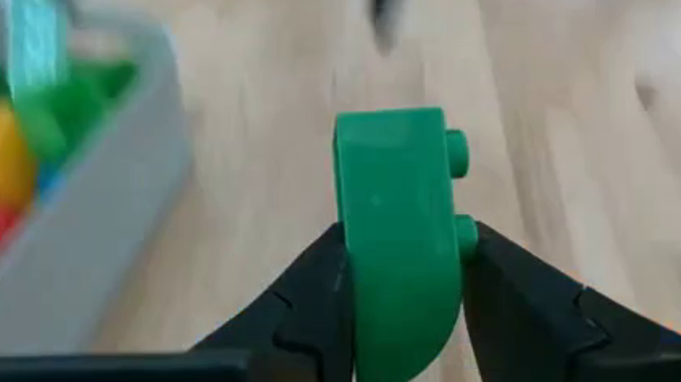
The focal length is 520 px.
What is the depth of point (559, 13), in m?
0.409
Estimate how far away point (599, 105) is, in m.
0.340
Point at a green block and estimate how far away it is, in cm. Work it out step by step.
Position in the image: (394, 240)
Opposite edges: (395, 109), (422, 370)
Size in the image = √((422 − 395)² + (370 − 109)²) = 262 px
Physical size ≈ 4.7 cm
Depth = focal length × physical size ÷ size in the image = 520 × 4.7 ÷ 262 = 9.3 cm
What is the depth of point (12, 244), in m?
0.180
